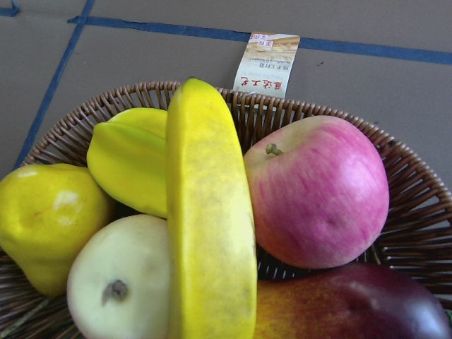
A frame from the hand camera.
Prompt: Hit the pink apple seen at x=320, y=192 sideways toward the nearest side edge of the frame. Which way is that, left or right? Return JSON.
Response: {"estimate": "right"}

Prompt: To correct an aim that landed on the pink apple seen at x=320, y=192 when the banana seen at x=210, y=224 was the target, which way in the image should it move, right or left? Return JSON.
Response: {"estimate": "left"}

